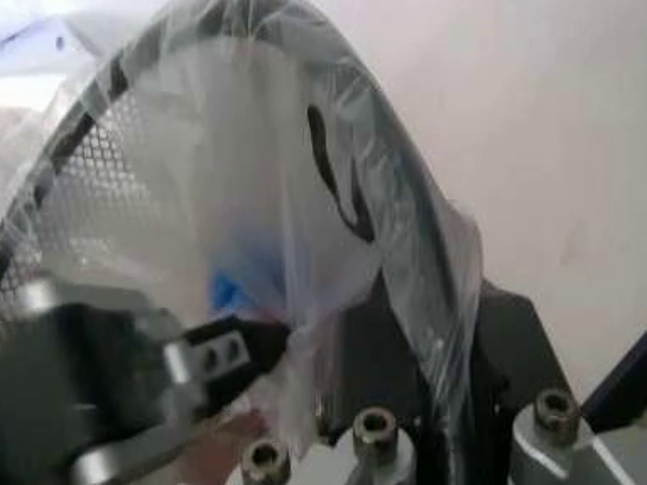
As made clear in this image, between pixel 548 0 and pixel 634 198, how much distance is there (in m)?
0.145

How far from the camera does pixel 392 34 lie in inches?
15.44

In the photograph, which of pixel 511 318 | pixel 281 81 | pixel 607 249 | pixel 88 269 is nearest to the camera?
pixel 511 318

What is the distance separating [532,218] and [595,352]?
11.5 centimetres

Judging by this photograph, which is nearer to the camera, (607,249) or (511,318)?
(511,318)

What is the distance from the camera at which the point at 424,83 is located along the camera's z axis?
401mm

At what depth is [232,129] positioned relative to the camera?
165 millimetres

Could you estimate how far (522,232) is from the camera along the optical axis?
43.2 centimetres

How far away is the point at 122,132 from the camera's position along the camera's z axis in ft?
0.633

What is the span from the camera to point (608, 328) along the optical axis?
458mm

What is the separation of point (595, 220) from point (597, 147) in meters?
0.045

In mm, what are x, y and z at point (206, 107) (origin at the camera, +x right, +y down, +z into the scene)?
(-34, -29, 166)

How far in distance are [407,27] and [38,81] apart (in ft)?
0.766

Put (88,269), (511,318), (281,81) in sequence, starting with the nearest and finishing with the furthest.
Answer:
(511,318), (281,81), (88,269)

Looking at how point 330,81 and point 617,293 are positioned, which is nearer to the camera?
point 330,81

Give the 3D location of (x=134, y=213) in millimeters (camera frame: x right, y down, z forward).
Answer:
(-68, -7, 204)

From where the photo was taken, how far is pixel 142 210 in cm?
20.2

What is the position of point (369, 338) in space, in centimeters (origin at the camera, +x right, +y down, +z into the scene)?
(0.9, 1.4, 10.5)

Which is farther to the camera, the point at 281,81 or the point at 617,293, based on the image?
the point at 617,293

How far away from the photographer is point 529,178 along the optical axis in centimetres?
42.4

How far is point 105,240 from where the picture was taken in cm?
20.9

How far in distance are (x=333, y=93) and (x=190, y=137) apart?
3.06 inches

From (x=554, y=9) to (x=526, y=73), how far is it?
4.0 cm
